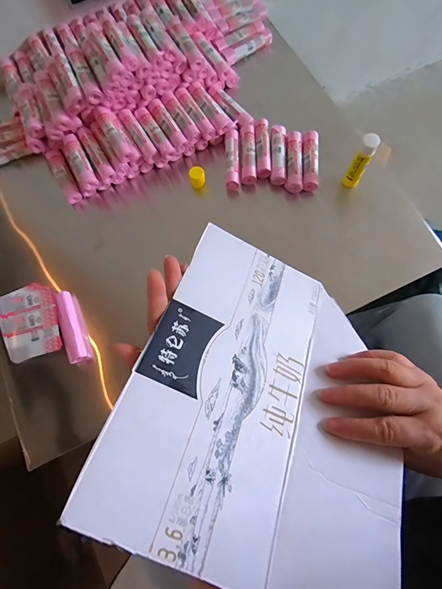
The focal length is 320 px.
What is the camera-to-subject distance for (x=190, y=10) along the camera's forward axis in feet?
2.31

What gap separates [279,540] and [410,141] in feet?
5.78

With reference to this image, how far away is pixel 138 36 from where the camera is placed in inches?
23.91

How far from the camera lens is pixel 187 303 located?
29.0cm

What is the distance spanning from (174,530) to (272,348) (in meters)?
0.16

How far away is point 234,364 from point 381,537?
168mm

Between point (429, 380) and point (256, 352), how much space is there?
157 mm

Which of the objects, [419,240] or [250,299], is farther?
[419,240]

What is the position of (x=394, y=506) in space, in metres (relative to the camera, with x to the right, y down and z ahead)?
(0.136, 0.167, 0.252)

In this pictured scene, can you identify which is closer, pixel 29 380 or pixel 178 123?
pixel 29 380

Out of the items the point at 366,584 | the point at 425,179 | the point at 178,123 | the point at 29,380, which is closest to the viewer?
the point at 366,584

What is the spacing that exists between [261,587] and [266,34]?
37.55 inches

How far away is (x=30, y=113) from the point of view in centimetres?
61.5

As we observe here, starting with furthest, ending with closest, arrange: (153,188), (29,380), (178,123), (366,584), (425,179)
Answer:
(425,179), (153,188), (178,123), (29,380), (366,584)

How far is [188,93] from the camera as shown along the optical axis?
661 millimetres

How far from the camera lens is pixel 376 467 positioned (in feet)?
0.87

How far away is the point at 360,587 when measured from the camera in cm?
22.3

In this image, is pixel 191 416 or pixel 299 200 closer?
pixel 191 416

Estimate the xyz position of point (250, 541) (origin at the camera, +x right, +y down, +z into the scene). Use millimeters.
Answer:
(20, 170, 221)

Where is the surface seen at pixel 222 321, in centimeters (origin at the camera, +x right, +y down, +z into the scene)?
(0.1, 2.5, 29.5)

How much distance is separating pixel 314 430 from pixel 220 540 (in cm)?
11.0

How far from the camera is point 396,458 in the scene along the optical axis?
270mm

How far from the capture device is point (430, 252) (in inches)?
23.73
